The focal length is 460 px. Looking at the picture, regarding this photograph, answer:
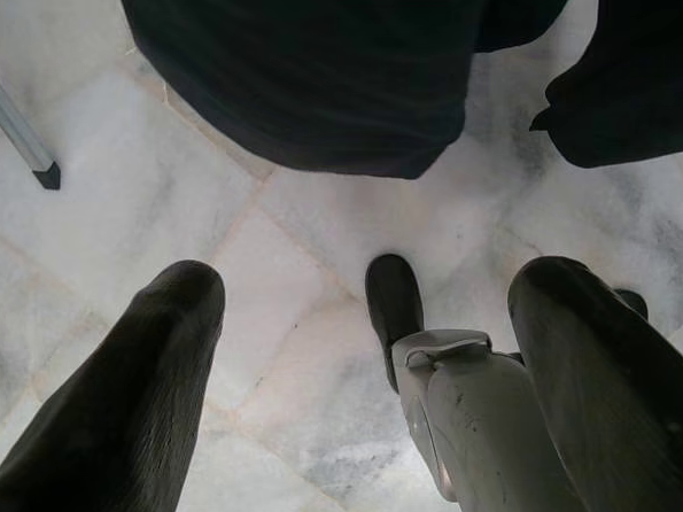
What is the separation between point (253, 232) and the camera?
24.01 inches

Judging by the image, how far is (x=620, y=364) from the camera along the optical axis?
6.7cm

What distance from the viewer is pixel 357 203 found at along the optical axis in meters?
0.607

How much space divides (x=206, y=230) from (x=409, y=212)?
27.0 cm

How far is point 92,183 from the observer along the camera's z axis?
0.607 meters

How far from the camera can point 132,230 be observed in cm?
61.1

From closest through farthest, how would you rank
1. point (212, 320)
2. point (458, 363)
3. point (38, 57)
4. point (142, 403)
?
point (142, 403) → point (212, 320) → point (458, 363) → point (38, 57)

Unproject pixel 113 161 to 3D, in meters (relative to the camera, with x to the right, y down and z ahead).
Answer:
(-0.301, -0.125, 0.603)

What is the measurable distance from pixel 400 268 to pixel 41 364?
1.691 ft

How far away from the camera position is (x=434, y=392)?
0.270 m

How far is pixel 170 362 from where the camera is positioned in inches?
2.72

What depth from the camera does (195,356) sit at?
3.25 inches

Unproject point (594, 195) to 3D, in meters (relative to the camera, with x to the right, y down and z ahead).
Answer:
(0.331, -0.079, 0.604)

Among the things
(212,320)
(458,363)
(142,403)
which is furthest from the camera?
(458,363)

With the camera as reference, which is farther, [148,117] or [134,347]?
[148,117]

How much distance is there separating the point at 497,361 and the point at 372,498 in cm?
47.1

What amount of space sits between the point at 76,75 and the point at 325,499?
0.661 meters

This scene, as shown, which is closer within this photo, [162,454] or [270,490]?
[162,454]

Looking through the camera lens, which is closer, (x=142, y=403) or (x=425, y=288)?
(x=142, y=403)

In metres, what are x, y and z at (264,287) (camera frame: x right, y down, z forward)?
(-0.102, 0.043, 0.616)

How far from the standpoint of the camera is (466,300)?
615 millimetres

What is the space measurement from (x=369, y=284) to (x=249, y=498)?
348 mm
